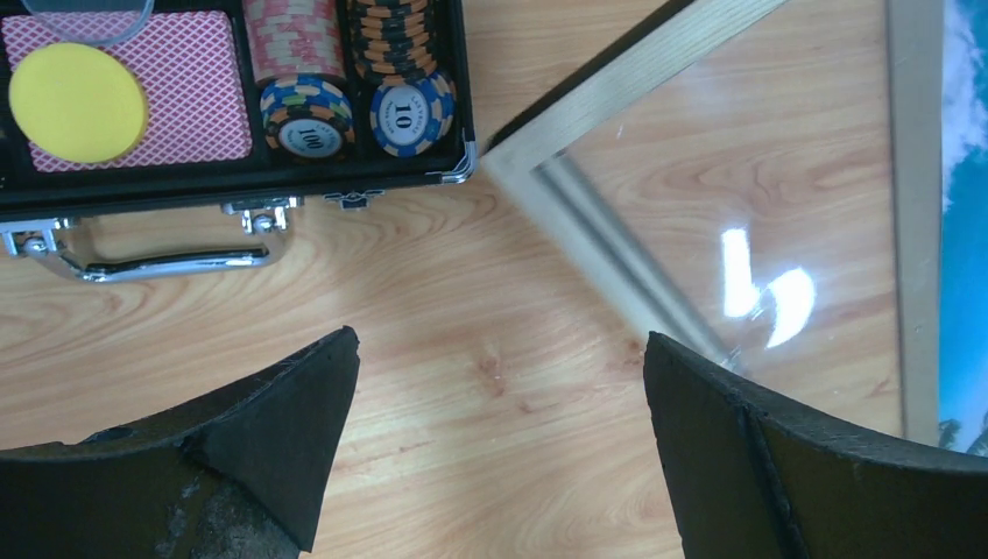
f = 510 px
The estimated depth of the pane at (739, 168) from the camera is 31.0 cm.
Taken left-right from the claw, the pane at (739, 168) is located 14.7 cm right.
